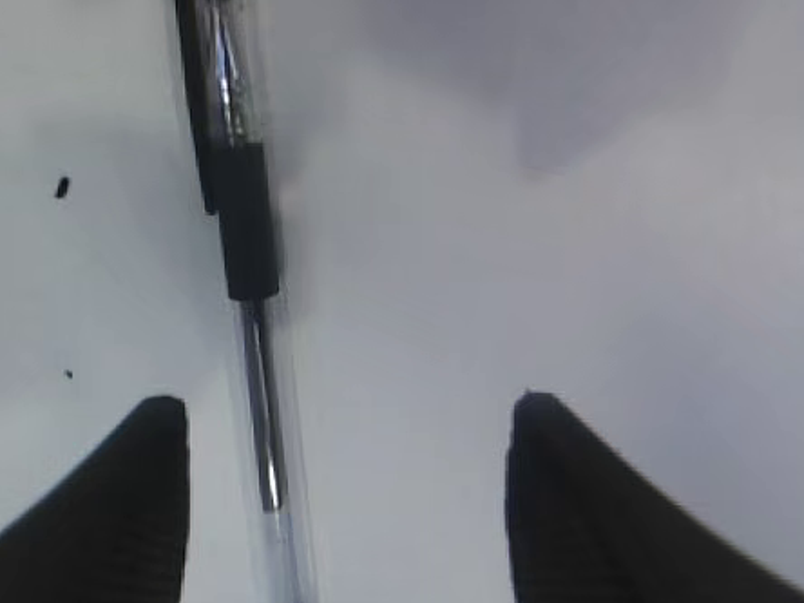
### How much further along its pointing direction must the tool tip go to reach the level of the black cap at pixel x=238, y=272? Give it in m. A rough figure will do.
I'd say 0.05 metres.

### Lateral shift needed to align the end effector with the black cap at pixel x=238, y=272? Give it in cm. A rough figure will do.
Roughly 2 centimetres left.

